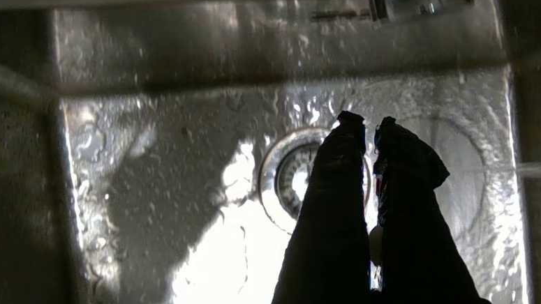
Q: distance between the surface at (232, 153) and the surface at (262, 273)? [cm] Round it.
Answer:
13cm.
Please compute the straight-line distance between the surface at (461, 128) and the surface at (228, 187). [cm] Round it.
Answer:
26cm.
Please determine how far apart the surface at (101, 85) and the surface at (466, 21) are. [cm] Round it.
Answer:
31cm.
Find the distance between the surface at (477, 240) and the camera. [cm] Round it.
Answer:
48cm.
